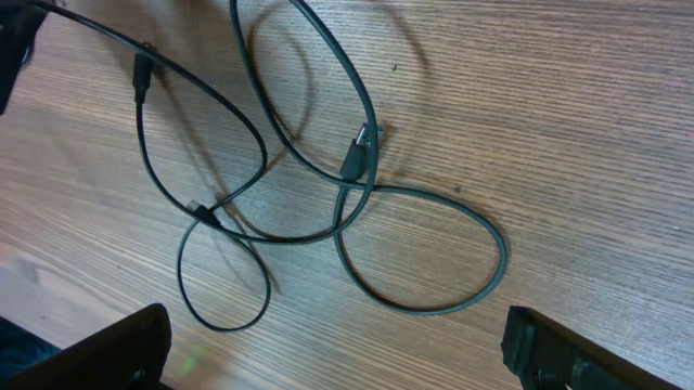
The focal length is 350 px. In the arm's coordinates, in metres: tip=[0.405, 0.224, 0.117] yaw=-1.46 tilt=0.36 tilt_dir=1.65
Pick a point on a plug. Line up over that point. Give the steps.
Plug: pixel (359, 146)
Going straight down, the gripper lands at: (423, 171)
Error right in the image: about -0.035 m
Error up in the image: about 0.014 m
Image right, in the arm's axes = (cos(yaw), sin(yaw)) = (cos(-1.46), sin(-1.46)) = (0.111, -0.994)
Image up, in the arm's axes = (-sin(yaw), cos(yaw)) = (0.994, 0.111)
Move = error right * image right + error up * image up = -0.035 * (0.111, -0.994) + 0.014 * (0.994, 0.111) = (0.010, 0.036) m
Goal = tip + move = (0.405, 0.224) + (0.010, 0.036) = (0.415, 0.260) m
Distance to move = sqrt(0.010^2 + 0.036^2) = 0.037 m
Already lined up (within 0.02 m)? 0.037 >= 0.02, so no
